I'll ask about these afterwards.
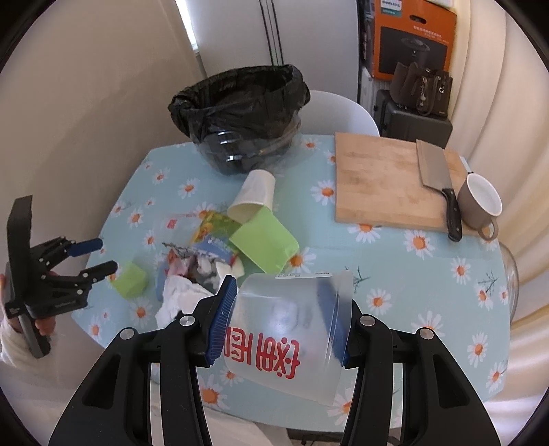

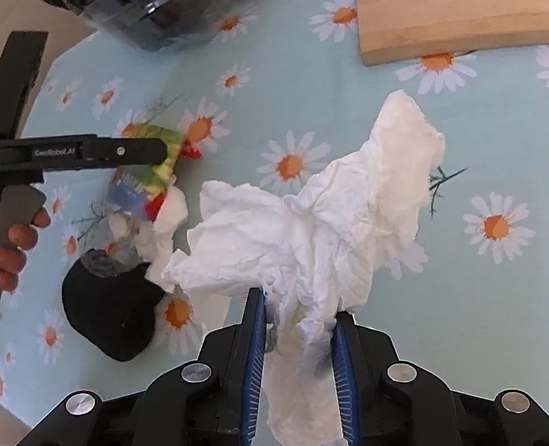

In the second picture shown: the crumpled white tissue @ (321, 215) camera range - 112 mm
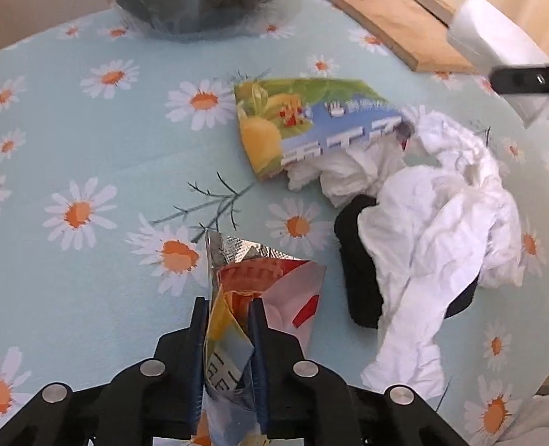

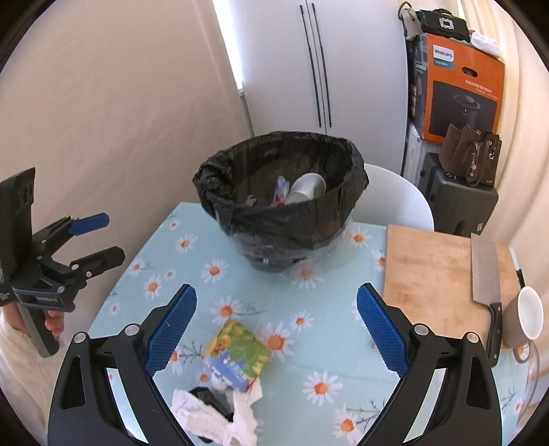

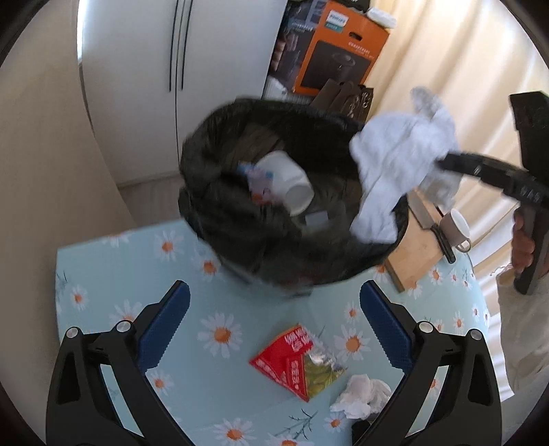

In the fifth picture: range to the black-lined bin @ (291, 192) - 290 mm
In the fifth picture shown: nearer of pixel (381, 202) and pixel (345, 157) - pixel (381, 202)
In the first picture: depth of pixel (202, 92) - 387 mm
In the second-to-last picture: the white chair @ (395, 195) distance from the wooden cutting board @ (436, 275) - 217 mm
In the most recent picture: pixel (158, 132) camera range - 985 mm
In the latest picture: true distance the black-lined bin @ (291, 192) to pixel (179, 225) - 186 mm
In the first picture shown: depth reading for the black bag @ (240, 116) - 283 mm
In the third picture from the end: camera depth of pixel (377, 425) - 65 mm
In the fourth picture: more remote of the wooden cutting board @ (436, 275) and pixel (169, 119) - pixel (169, 119)
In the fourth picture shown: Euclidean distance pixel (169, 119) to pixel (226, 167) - 412 mm
